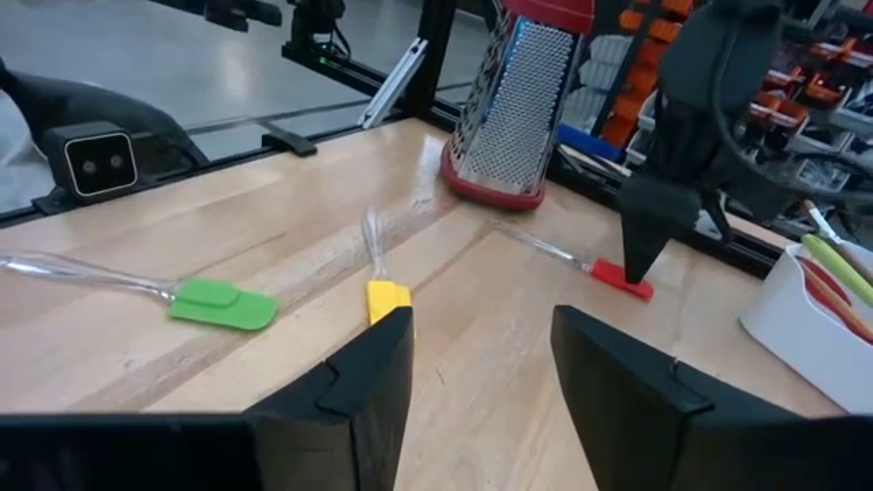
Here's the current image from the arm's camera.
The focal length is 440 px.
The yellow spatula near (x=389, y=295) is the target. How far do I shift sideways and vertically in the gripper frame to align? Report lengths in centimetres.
Move the gripper 5 centimetres to the left and 9 centimetres down.
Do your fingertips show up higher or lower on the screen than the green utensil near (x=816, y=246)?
In the 2D image, the fingertips appear lower than the green utensil near (x=816, y=246).
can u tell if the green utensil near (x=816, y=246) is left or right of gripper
I'm going with right.
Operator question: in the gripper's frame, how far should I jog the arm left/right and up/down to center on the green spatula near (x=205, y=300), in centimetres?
In the tool frame, pointing the fingers straight at the green spatula near (x=205, y=300) calls for a shift of 16 centimetres to the left and 7 centimetres down.
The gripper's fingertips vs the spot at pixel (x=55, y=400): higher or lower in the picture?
In the picture, the gripper's fingertips appear higher than the spot at pixel (x=55, y=400).
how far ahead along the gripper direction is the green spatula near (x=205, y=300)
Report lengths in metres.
Looks like 0.15 metres.
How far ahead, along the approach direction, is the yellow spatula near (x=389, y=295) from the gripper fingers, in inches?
The yellow spatula near (x=389, y=295): 8 inches.
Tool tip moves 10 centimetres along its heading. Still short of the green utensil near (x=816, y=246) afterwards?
yes
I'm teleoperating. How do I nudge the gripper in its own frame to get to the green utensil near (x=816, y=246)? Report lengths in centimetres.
The fingertips will meet the green utensil near (x=816, y=246) after a gripper-frame move of 33 centimetres to the right, 8 centimetres down and 28 centimetres forward.
